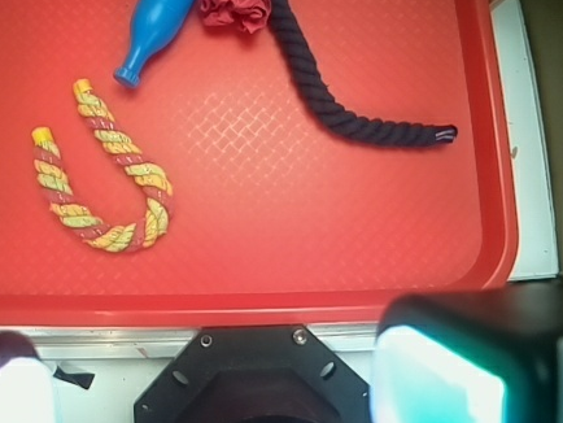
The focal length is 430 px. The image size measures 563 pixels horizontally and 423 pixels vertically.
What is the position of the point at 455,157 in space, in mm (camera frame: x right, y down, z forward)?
(123, -38, 316)

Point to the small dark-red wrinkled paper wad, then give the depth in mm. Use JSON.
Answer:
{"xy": [235, 0], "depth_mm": 267}

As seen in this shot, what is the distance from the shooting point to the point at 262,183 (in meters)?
0.290

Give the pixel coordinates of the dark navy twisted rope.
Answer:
(305, 69)

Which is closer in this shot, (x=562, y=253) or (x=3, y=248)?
(x=3, y=248)

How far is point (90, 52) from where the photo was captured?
0.277m

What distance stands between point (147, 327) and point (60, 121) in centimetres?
15.1

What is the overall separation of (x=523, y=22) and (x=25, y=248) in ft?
1.339

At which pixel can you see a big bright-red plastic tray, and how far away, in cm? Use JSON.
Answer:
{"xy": [214, 244], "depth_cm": 28.1}

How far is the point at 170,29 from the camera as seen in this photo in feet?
0.882

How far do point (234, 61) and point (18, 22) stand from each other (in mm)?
157

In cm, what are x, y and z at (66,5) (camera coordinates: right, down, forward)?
(-15.1, -14.7, 27.6)

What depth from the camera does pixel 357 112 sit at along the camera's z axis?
1.009ft

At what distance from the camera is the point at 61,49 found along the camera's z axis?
27.4 cm

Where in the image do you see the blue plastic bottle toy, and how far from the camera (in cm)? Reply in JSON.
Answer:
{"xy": [162, 11], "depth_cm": 26.2}

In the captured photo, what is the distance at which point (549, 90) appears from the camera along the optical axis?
330mm

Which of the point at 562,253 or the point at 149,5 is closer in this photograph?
the point at 149,5

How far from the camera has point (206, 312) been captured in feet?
0.860

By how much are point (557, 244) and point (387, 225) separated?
137 millimetres

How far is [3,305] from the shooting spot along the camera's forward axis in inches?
9.78
